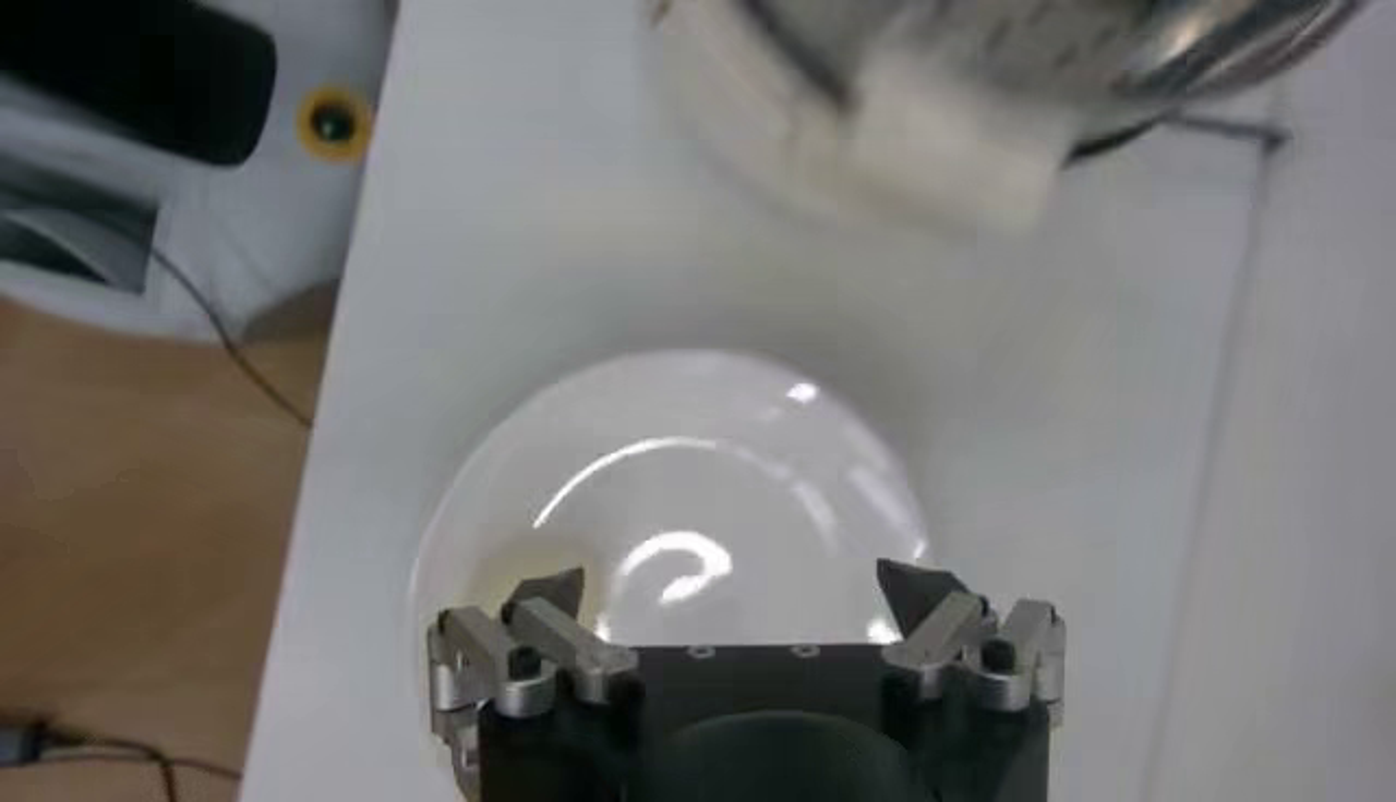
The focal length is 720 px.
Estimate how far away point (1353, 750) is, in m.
0.542
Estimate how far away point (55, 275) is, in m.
0.816
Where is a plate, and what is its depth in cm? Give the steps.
Position in the image: (677, 502)
Edge pixels: (443, 496), (915, 496)
Size in pixels = 915 - 443 = 472 px
True size ≈ 27.6 cm
Depth = focal length · true size / size in pixels = 720 · 27.6 / 472 = 42.1 cm
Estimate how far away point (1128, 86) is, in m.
0.259
